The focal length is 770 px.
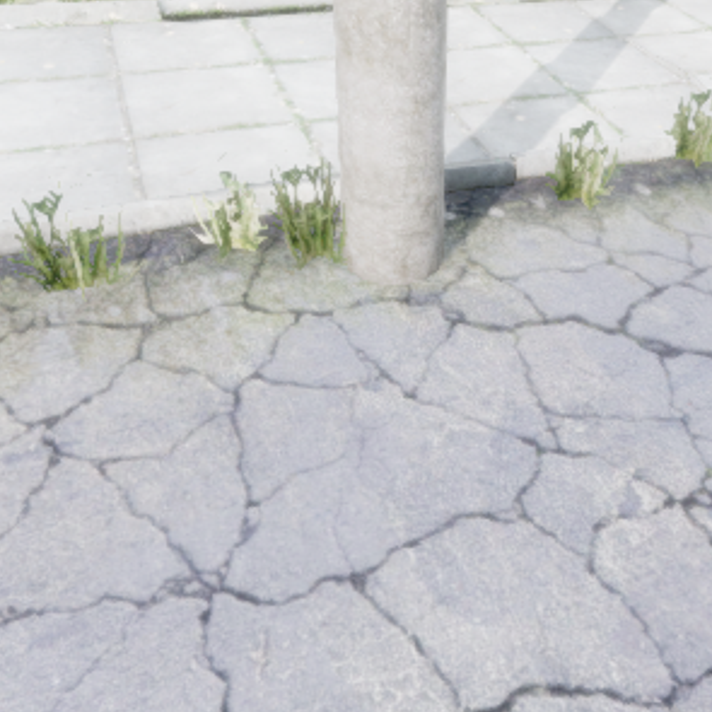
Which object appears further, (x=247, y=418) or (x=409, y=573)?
(x=247, y=418)

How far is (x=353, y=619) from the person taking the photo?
2.45m

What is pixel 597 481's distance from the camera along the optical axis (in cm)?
277

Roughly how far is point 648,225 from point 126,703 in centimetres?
332

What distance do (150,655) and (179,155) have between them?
10.0 ft

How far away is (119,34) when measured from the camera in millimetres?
6199

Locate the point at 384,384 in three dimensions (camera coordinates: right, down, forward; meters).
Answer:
(0.14, 0.12, 3.23)

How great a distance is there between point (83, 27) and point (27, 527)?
4.70 metres

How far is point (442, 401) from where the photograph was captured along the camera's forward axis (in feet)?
10.3

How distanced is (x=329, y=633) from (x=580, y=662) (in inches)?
30.2

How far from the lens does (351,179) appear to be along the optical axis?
349cm

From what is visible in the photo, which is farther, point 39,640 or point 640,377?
point 640,377

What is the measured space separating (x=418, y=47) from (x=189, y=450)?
5.77 ft

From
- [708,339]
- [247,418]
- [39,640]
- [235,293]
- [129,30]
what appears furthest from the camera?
[129,30]

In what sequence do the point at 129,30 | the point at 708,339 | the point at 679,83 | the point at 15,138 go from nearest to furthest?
the point at 708,339 < the point at 15,138 < the point at 679,83 < the point at 129,30

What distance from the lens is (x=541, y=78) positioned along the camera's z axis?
18.5ft

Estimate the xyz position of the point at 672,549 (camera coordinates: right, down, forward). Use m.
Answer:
(1.10, 0.67, 2.53)

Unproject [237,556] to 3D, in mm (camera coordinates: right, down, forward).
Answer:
(-356, 651, 2658)

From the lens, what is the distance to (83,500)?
288 centimetres

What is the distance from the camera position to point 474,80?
560 cm

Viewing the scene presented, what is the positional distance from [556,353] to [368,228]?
103 cm

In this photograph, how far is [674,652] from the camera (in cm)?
225

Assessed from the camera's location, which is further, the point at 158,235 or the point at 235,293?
the point at 158,235
